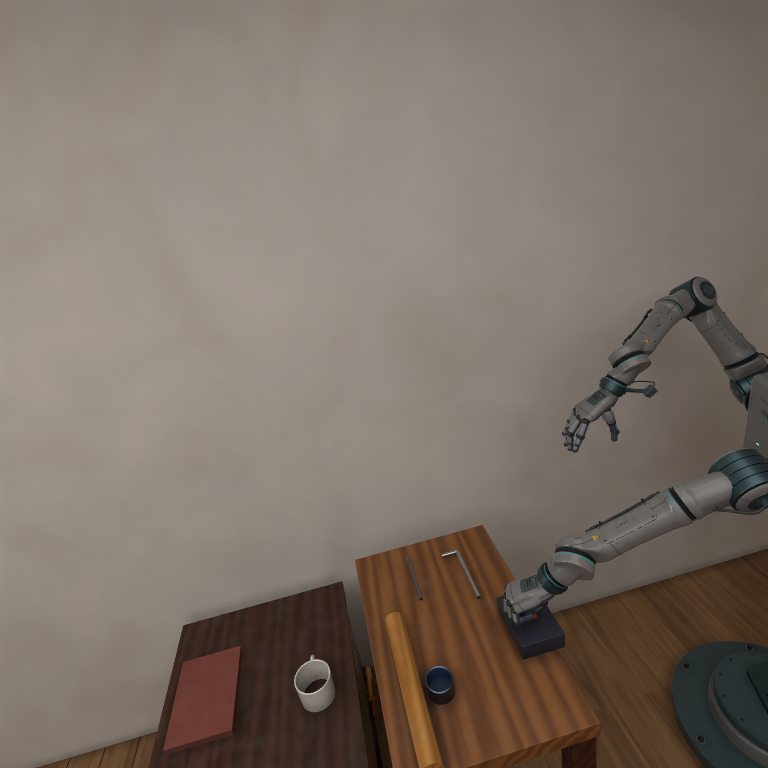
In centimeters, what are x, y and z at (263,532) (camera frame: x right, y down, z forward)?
(-40.7, 50.1, 161.5)

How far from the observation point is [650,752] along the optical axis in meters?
1.509

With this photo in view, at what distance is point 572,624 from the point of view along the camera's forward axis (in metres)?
1.957

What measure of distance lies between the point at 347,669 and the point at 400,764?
516 millimetres

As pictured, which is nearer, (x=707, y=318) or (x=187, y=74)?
(x=187, y=74)

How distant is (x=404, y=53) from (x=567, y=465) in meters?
1.399

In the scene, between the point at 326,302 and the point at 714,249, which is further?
the point at 714,249

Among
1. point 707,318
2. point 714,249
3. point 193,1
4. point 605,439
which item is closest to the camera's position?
point 193,1

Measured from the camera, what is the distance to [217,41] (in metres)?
1.112

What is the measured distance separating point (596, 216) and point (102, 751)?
8.456 feet

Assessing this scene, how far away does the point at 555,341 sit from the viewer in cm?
155.9

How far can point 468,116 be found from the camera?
4.161 ft

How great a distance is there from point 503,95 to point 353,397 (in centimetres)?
93.4

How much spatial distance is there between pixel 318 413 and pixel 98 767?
1.592 meters

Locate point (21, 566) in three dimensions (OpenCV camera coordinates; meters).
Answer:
(-1.134, 0.571, 1.496)

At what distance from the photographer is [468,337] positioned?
1497 mm

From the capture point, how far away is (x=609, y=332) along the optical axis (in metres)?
1.584

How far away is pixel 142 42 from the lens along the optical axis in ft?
3.567

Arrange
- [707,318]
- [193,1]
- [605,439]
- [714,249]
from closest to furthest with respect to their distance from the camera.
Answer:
[193,1] → [707,318] → [714,249] → [605,439]

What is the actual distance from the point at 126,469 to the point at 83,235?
26.66 inches

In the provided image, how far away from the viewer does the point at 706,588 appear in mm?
2001

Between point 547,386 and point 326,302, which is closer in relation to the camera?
point 326,302

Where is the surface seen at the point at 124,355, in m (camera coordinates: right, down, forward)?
(-0.719, -0.079, 1.325)
